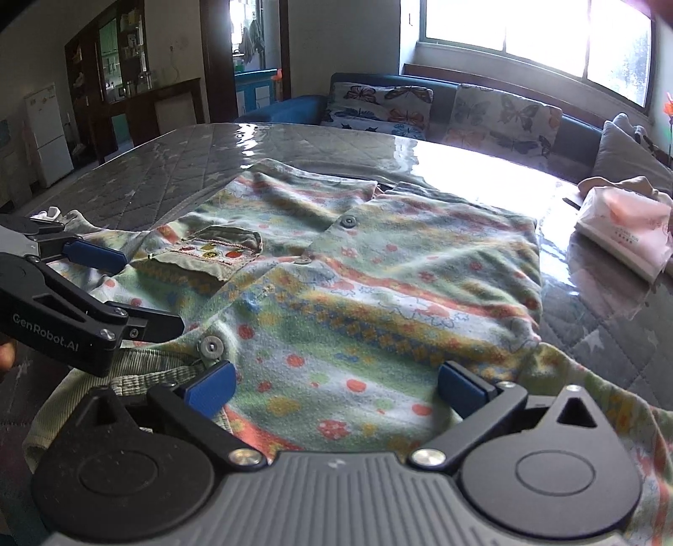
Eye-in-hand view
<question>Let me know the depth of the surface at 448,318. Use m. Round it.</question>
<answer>That's 0.17 meters.</answer>
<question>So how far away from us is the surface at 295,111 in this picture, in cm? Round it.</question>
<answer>146 centimeters or so.</answer>
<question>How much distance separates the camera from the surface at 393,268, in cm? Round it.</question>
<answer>Estimated at 22 centimeters.</answer>
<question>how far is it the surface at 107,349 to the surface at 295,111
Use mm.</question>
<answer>It comes to 1675 millimeters.</answer>
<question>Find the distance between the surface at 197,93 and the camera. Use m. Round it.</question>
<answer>I'd estimate 2.17 meters.</answer>
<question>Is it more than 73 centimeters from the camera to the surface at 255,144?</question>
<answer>No.</answer>
